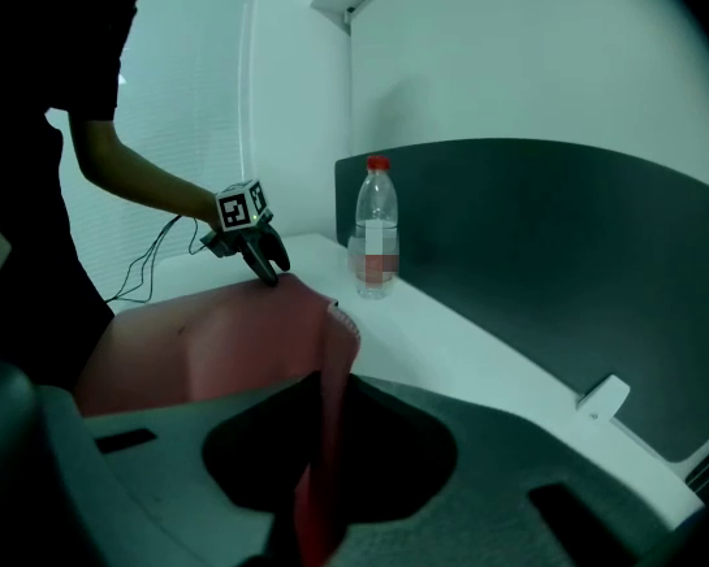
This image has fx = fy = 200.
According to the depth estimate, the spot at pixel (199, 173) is 523mm from the camera.
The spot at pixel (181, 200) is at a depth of 246mm.
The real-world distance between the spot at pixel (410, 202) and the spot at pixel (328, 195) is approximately 530mm.
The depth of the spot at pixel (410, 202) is 327mm.
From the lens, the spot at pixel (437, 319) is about 302mm away.
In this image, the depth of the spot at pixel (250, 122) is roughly 517mm.
